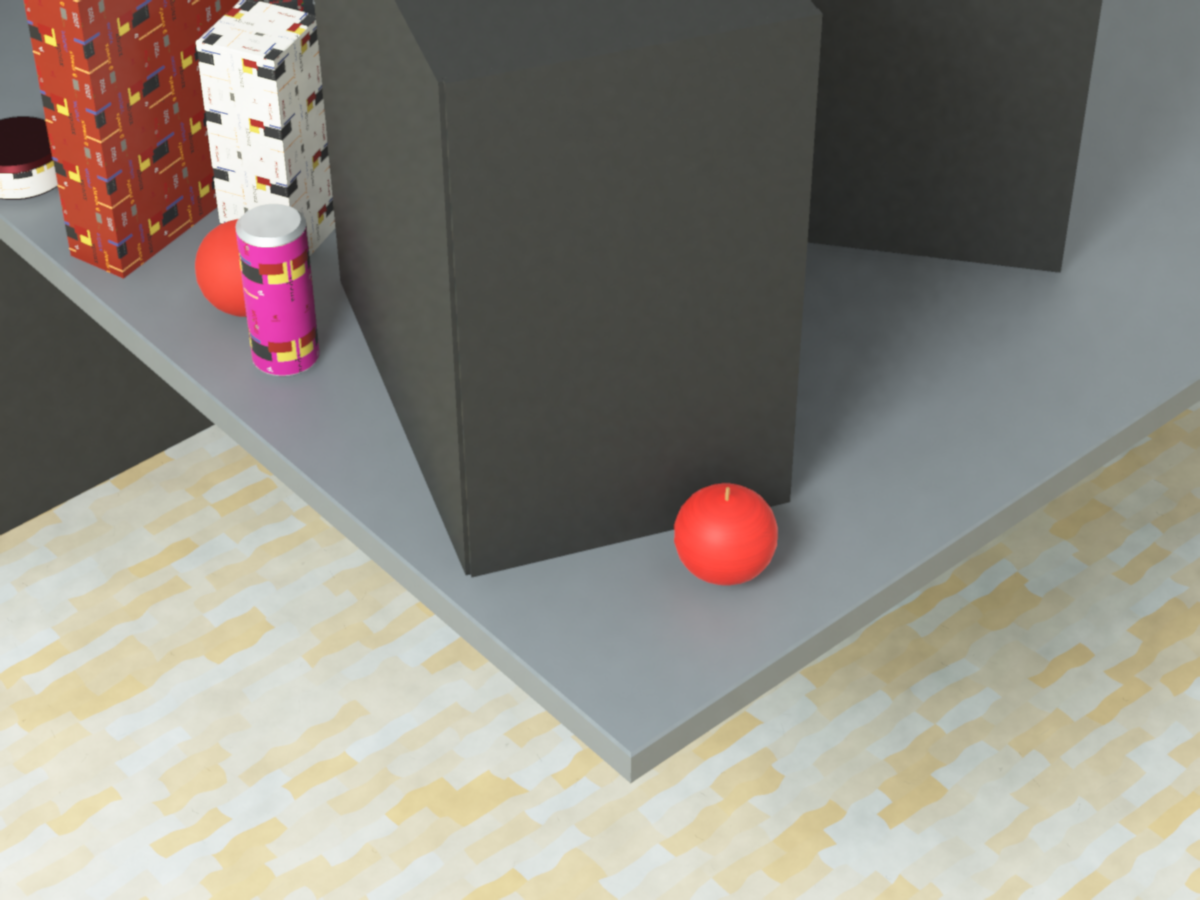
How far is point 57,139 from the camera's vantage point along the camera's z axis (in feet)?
6.33

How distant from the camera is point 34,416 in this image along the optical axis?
2.62 meters

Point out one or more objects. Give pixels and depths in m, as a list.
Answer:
- can (278, 289): 1.832 m

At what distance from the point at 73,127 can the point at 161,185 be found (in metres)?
0.10

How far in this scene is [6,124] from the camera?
2.10 m

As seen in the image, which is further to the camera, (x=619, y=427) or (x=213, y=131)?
(x=213, y=131)

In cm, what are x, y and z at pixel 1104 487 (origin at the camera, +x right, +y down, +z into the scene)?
(57.0, 4.2, 273.4)

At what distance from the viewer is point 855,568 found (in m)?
1.73

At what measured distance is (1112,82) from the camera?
220.6cm

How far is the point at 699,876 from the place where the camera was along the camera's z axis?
7.610 ft

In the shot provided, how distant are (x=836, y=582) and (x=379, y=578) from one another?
99.7cm

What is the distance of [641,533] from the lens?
5.748 feet

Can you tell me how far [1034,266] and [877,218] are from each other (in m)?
0.14

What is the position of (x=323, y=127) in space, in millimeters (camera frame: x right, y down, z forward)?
(-225, -263, 1969)

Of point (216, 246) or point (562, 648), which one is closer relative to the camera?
point (562, 648)

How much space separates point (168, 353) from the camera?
1.92m

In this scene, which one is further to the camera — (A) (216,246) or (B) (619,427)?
(A) (216,246)

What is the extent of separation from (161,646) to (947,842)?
84.4cm
